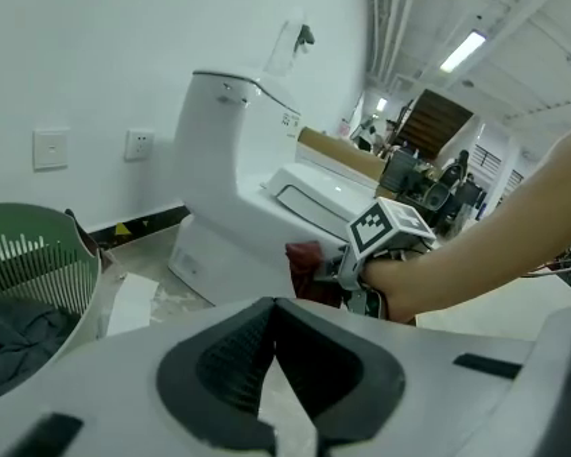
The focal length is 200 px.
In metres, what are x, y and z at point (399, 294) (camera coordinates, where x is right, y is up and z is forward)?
(0.128, -0.077, 0.215)

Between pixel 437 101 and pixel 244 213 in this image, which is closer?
pixel 244 213

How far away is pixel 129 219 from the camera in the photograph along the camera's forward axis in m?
0.59

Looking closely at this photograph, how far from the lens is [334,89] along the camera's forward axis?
1977mm

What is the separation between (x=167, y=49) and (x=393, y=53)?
12.528 ft

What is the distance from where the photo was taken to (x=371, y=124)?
12.385ft

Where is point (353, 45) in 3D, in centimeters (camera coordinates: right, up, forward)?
(86.1, 215.6, 179.6)

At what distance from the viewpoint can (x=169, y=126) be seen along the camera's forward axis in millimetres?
548

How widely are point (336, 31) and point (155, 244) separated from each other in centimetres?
203.7

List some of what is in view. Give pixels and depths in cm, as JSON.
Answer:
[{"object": "red cloth", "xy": [306, 268], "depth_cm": 35.9}, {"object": "toilet", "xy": [248, 206], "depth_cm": 39.9}]

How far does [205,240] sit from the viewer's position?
56.6 cm

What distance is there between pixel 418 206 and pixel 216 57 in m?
4.30

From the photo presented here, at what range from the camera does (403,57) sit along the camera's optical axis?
2.72 metres

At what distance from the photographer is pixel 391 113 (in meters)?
4.09

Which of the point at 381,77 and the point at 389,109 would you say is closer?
the point at 381,77

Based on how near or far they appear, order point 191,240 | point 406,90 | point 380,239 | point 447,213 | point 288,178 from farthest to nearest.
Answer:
point 406,90
point 447,213
point 191,240
point 288,178
point 380,239

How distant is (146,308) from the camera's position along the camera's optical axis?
0.49m

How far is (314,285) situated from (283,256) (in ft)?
0.31
